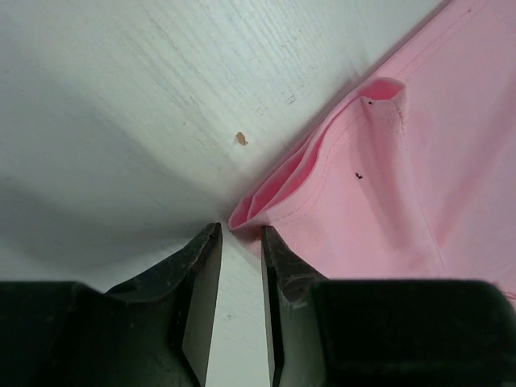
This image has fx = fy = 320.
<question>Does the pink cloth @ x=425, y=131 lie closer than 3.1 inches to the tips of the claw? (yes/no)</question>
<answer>No.</answer>
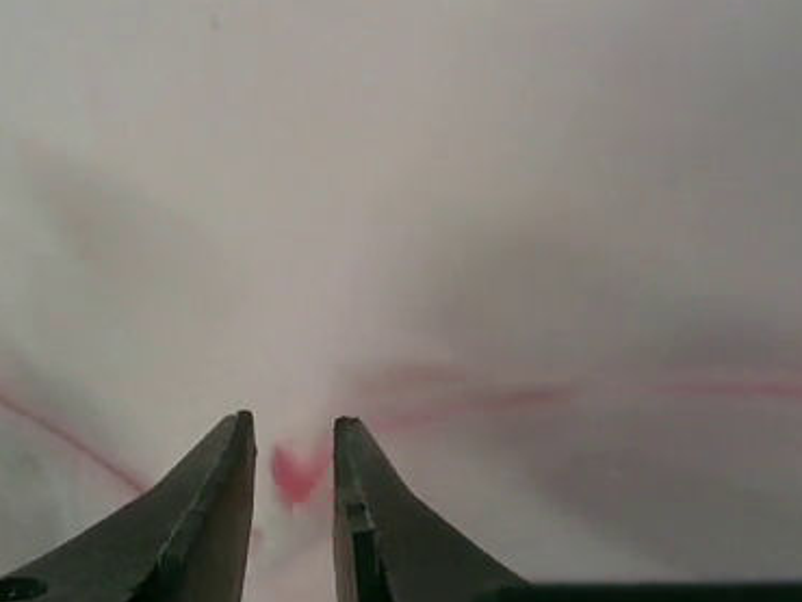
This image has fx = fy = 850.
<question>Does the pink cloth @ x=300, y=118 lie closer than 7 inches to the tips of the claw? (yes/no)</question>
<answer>Yes.</answer>
